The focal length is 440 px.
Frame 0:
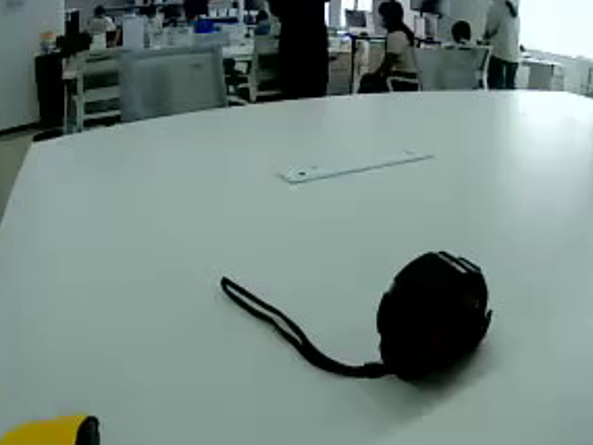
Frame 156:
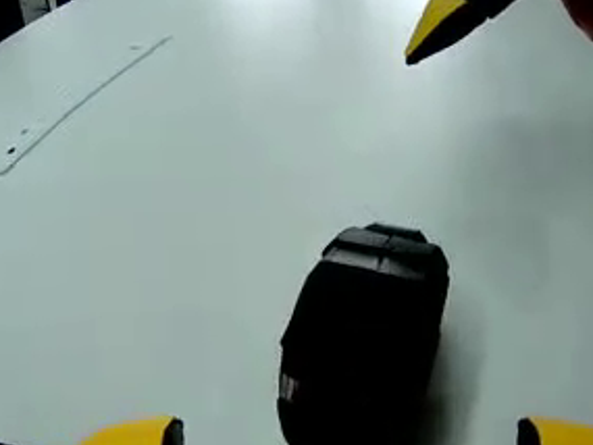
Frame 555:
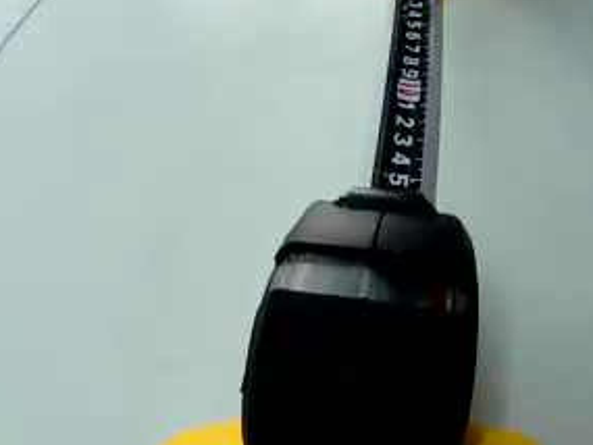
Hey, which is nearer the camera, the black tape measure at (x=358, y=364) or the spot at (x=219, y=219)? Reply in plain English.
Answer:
the black tape measure at (x=358, y=364)
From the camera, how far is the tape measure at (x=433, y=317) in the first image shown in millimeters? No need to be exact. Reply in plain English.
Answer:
The camera is 281 millimetres from the tape measure at (x=433, y=317) in the first image shown.
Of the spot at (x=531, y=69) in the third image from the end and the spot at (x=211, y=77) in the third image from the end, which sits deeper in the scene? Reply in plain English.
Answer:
The spot at (x=531, y=69) in the third image from the end is deeper.
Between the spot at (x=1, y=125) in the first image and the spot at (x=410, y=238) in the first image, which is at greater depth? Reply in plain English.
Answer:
The spot at (x=1, y=125) in the first image sits farther back.
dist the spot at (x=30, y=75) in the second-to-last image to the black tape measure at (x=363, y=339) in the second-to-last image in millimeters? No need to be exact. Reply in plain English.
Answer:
Just about 655 millimetres.
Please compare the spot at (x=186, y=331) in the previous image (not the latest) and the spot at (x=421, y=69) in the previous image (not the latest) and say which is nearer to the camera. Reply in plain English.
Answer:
The closer one is the spot at (x=186, y=331) in the previous image (not the latest).
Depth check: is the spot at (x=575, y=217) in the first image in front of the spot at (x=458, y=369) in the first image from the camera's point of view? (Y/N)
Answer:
N.
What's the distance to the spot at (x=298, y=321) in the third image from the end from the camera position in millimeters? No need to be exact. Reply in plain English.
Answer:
Maybe 378 millimetres.
